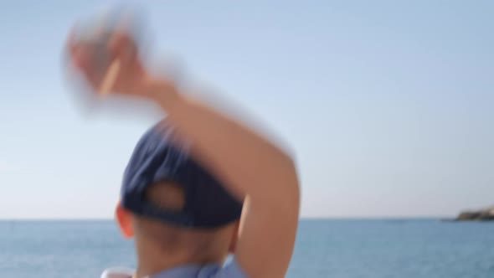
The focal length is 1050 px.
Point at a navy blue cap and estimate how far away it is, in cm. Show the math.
Position in the image: (182, 175)
Endpoints: (131, 156), (232, 221)
Apparent span = √((232 - 131)² + (221 - 156)²) = 120 px
True span ≈ 16.0 cm
Depth = focal length · true span / apparent span = 1050 · 16.0 / 120 = 140.0 cm
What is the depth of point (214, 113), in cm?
117.4
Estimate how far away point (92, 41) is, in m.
1.10
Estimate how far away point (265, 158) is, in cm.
121.5
